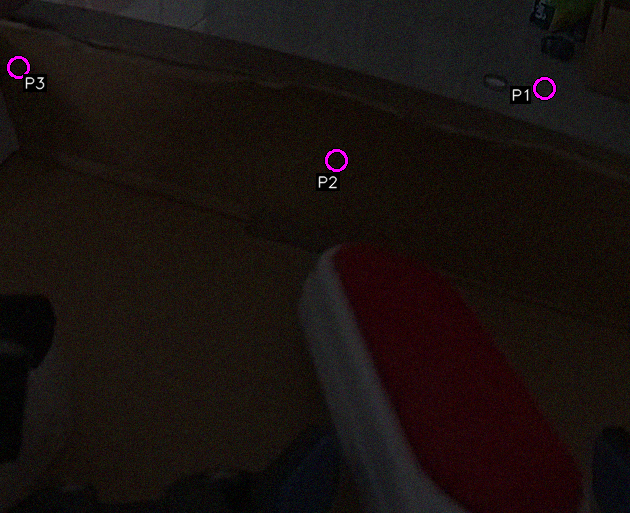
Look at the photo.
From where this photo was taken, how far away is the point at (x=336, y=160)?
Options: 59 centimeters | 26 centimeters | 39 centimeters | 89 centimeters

26 centimeters

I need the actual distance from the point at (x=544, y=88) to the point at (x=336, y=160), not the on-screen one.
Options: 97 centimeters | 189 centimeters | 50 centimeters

189 centimeters

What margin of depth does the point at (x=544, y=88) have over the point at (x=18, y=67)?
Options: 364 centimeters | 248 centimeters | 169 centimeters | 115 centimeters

169 centimeters

